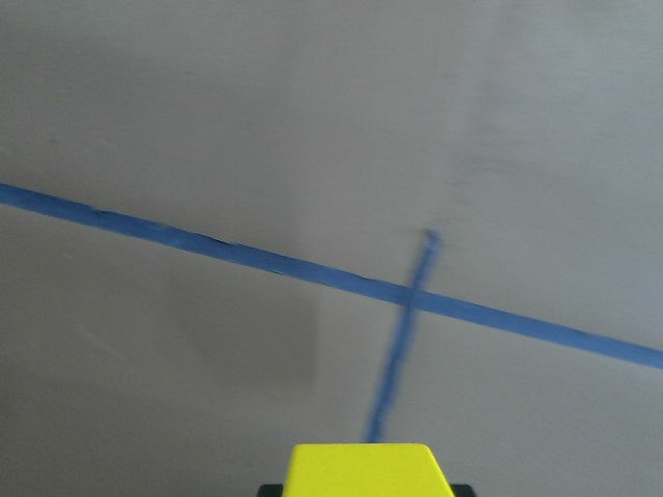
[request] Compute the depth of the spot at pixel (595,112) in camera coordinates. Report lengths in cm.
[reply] approximately 27.2 cm
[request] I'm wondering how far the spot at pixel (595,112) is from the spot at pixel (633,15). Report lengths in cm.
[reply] approximately 6.2 cm
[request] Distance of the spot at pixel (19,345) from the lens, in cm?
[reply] approximately 24.6 cm
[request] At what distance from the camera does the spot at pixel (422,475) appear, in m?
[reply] approximately 0.147 m
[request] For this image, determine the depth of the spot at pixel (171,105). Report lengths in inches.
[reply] approximately 9.9 in
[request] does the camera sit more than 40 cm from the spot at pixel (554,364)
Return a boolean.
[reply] false
